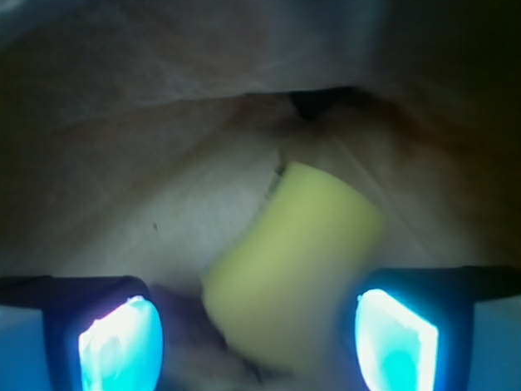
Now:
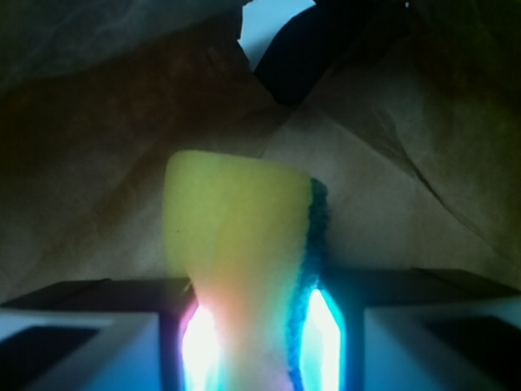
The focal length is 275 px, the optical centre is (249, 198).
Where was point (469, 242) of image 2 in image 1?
[404, 232]
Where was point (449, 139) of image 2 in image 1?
[403, 163]
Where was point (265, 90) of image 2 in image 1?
[292, 108]
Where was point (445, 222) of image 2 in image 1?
[391, 216]
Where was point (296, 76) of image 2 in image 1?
[313, 104]
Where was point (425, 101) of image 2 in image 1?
[392, 136]
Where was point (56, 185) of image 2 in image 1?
[153, 143]
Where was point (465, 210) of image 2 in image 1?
[405, 211]
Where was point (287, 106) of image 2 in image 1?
[304, 121]
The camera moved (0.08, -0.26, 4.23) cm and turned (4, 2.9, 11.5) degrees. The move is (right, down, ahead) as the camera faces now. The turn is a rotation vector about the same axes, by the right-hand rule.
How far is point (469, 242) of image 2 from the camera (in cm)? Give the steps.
Same point in image 1: (404, 232)
Lens distortion: too large to triangulate
Depth ≈ 7.0 cm
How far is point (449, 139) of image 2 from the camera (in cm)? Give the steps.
Same point in image 1: (403, 163)
Lens distortion: too large to triangulate
Depth ≈ 6.6 cm
